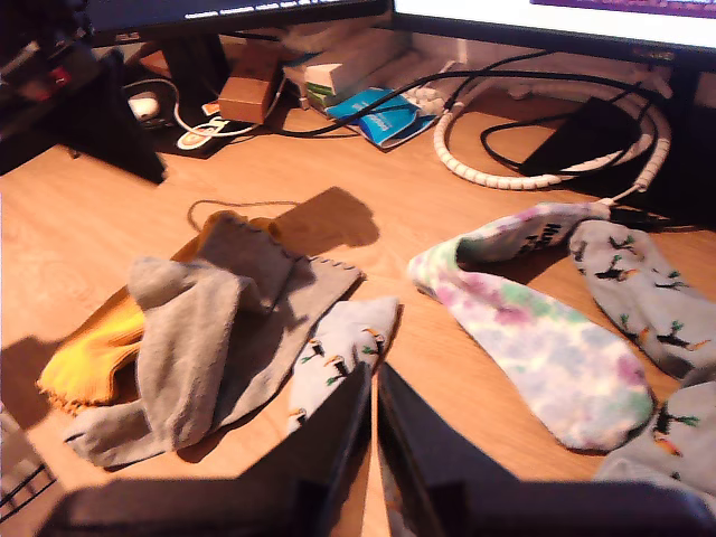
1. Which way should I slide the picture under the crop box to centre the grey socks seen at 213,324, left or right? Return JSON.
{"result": "right"}
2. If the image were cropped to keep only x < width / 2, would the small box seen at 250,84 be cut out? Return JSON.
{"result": "no"}
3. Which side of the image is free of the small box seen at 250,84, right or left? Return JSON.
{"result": "right"}
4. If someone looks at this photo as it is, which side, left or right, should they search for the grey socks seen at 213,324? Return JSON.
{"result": "left"}
